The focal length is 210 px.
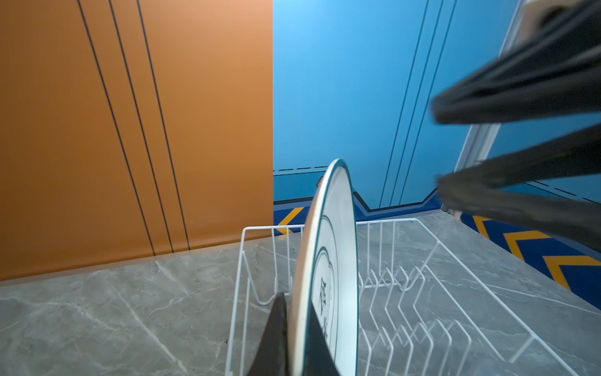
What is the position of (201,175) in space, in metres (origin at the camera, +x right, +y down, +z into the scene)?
(-0.191, -0.017, 0.441)

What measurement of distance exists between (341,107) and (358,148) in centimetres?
11.0

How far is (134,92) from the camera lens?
35.2 cm

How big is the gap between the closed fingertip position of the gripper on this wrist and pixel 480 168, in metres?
0.096

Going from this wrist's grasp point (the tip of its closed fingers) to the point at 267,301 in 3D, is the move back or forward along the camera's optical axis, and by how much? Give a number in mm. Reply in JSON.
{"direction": "forward", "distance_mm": 279}

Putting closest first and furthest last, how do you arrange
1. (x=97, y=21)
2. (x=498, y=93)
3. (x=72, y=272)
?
(x=498, y=93)
(x=97, y=21)
(x=72, y=272)

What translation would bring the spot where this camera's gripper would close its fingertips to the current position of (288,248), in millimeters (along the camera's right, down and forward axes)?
(-11, 86, 393)

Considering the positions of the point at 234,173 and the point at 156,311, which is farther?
the point at 234,173

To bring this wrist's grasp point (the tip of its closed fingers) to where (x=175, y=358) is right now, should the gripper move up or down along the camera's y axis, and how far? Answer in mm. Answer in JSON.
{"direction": "down", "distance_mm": 176}

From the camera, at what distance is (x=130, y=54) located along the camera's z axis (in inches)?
13.04

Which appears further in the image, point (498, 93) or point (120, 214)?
point (120, 214)

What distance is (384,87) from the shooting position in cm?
47.8

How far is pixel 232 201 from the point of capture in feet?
1.588

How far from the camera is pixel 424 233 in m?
0.558

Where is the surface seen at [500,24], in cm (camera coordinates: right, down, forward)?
(49.0, -35.2, 49.7)

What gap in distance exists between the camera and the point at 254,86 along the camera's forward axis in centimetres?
40.0

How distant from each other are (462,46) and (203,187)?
26.26 inches

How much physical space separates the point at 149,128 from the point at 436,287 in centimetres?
61.1

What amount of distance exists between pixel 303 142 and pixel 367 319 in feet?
1.115

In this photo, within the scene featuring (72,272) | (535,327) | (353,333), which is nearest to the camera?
(353,333)

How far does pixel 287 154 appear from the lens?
47.7 centimetres

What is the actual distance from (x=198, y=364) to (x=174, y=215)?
0.892 ft

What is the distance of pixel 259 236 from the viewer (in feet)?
1.780

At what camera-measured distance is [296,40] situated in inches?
15.37

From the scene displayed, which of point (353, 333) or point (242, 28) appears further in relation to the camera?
point (242, 28)

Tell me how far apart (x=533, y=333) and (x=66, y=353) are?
2.287 feet

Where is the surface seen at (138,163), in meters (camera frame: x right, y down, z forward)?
(-0.292, -0.037, 0.397)
